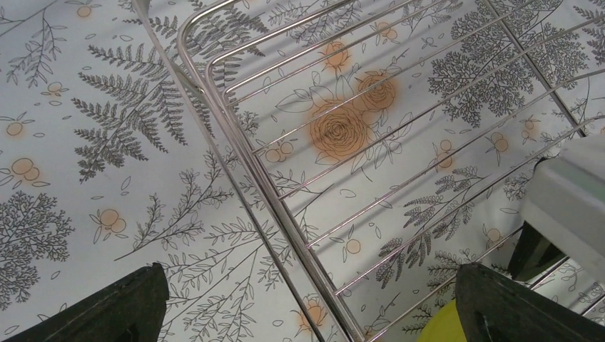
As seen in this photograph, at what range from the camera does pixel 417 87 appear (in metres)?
0.22

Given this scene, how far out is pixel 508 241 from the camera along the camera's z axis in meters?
0.21

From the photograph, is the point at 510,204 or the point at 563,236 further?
the point at 510,204

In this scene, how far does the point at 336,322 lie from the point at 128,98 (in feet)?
0.63

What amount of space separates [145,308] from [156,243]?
0.356 feet

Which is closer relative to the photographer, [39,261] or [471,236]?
[39,261]

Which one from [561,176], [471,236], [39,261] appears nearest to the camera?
[561,176]

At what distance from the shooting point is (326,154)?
20.6 cm

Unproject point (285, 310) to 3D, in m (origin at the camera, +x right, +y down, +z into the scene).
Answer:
(-0.011, 0.084, 0.184)

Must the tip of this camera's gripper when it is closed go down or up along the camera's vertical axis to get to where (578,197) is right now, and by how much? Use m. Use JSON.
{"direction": "up", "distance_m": 0.026}

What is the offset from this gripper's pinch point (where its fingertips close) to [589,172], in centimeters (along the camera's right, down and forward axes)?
(8.7, -3.4, 0.0)

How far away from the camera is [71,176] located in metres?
0.18

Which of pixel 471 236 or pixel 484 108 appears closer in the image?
pixel 471 236

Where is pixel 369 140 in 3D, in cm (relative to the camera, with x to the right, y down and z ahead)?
(4.5, -2.0, 21.2)

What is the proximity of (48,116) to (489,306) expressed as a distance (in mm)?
243

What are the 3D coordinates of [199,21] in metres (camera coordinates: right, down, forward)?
(-0.072, -0.103, 0.212)

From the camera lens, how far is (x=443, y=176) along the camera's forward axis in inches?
8.40

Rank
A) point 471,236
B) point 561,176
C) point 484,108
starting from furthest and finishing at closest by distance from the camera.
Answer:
1. point 484,108
2. point 471,236
3. point 561,176

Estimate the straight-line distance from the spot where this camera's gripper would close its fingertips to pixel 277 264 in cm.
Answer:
9.6

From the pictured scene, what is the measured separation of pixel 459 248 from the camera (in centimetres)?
20.5

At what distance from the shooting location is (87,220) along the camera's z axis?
18.1 centimetres

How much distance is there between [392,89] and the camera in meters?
0.22

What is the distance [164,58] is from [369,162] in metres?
0.15

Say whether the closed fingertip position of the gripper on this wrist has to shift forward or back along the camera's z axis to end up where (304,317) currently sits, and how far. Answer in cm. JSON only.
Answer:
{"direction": "forward", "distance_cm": 8.9}

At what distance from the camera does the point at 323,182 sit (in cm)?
20.2

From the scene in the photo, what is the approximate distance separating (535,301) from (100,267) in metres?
0.20

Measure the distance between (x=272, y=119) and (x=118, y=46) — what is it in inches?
4.48
